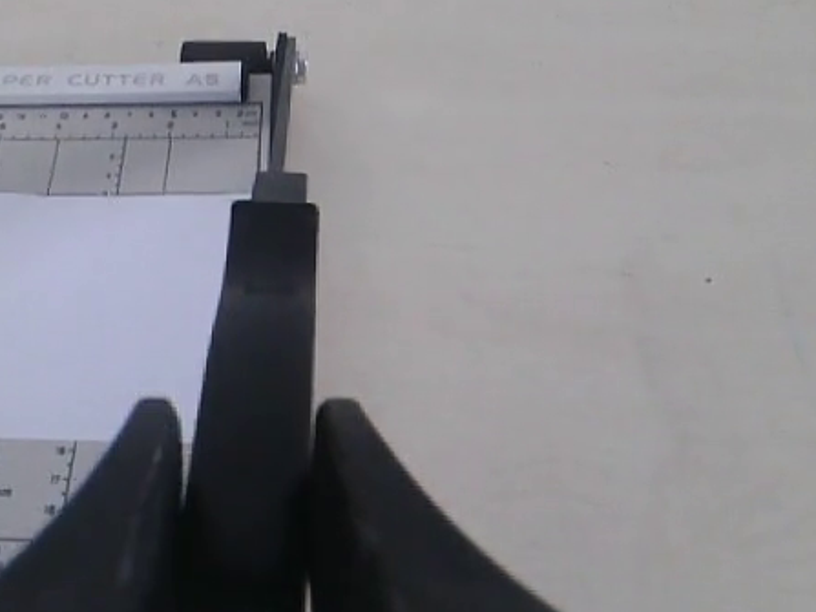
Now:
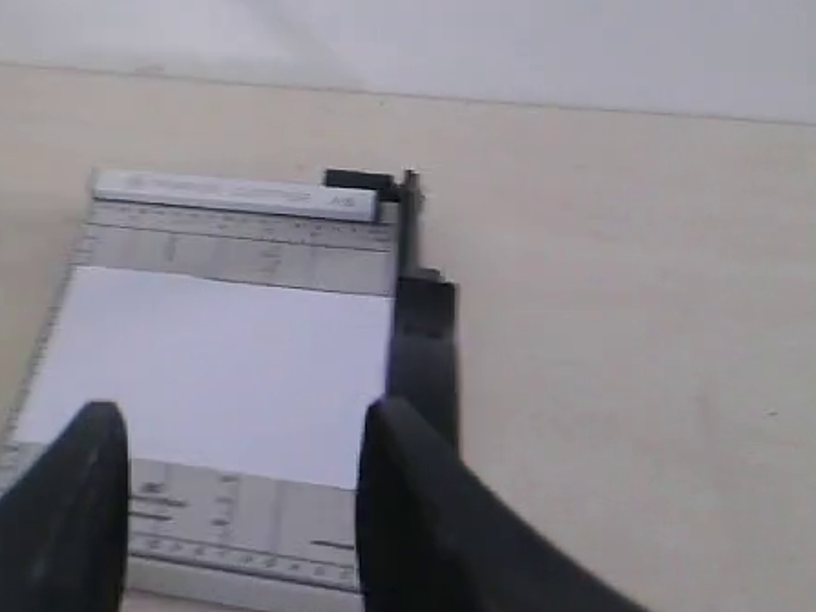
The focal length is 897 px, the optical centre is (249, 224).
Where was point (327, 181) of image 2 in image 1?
[185, 56]
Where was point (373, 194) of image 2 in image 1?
[241, 66]
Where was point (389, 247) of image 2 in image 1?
[260, 131]
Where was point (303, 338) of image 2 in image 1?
[157, 258]
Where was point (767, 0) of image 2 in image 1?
out of view
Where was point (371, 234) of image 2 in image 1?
[238, 117]
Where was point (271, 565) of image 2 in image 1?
hidden
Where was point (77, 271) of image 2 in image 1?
out of view
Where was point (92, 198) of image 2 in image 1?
out of view
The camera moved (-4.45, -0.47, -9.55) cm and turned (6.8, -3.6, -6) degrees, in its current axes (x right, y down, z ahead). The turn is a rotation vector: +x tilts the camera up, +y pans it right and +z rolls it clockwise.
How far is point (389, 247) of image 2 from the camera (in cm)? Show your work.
Same point in image 1: (260, 131)
Lens distortion: small
Without the rotation = (260, 131) rotated by (-6.8, 3.6, 6) degrees = (320, 242)
Disparity in x = 320 − 389 = -69 px
Pixels from centre = 320 − 249 = 71 px
Depth = (focal length × move right − pixels from centre × move ahead) / disparity = (897 × (-4.45) − 71 × (-9.55)) / (-69) = (-3991.65 − (-678.05)) / (-69) = -3313.6 / (-69) = 48.0 cm
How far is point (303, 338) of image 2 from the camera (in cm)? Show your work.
Same point in image 1: (157, 258)
Lens distortion: small
Without the rotation = (157, 258) rotated by (-6.8, 3.6, 6) degrees = (204, 358)
Disparity in x = 204 − 303 = -99 px
Pixels from centre = 204 − 249 = -45 px
Depth = (focal length × move right − pixels from centre × move ahead) / disparity = (897 × (-4.45) − (-45) × (-9.55)) / (-99) = (-3991.65 − 429.75) / (-99) = -4421.4 / (-99) = 44.7 cm
